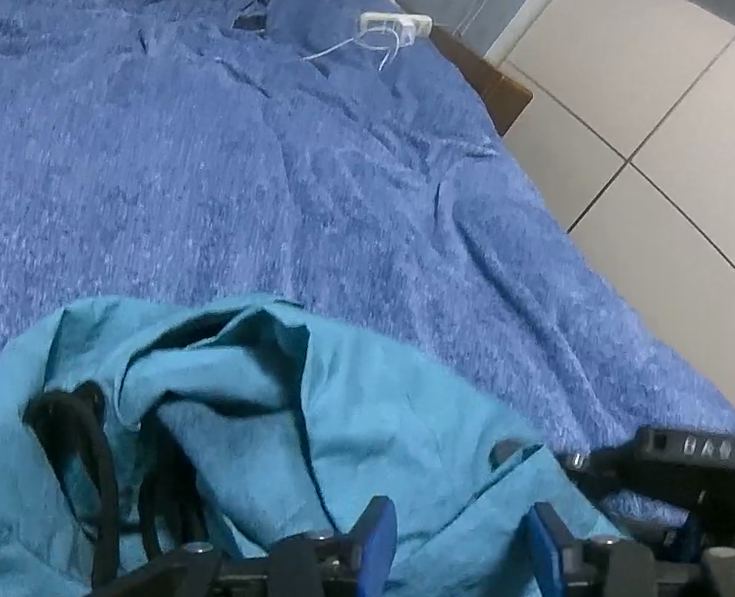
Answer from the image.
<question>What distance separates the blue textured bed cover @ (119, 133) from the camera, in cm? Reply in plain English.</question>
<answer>Looking through the camera, the blue textured bed cover @ (119, 133) is about 46.5 centimetres away.</answer>
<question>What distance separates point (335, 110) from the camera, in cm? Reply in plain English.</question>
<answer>Looking through the camera, point (335, 110) is about 86.6 centimetres away.</answer>
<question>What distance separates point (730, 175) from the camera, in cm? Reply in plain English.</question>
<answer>Looking through the camera, point (730, 175) is about 114.4 centimetres away.</answer>
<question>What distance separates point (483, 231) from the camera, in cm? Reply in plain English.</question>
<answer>Looking through the camera, point (483, 231) is about 73.2 centimetres away.</answer>
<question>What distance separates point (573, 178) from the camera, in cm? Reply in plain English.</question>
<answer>Looking through the camera, point (573, 178) is about 156.4 centimetres away.</answer>
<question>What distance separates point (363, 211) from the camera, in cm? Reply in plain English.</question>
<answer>Looking through the camera, point (363, 211) is about 60.4 centimetres away.</answer>
